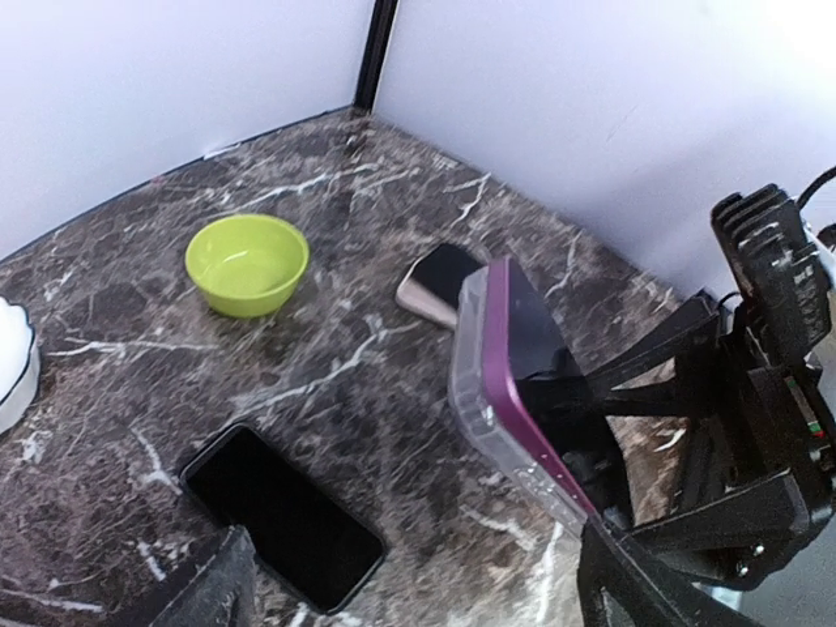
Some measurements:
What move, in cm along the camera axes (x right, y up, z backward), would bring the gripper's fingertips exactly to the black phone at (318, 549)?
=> (-6.4, -10.6, -18.2)
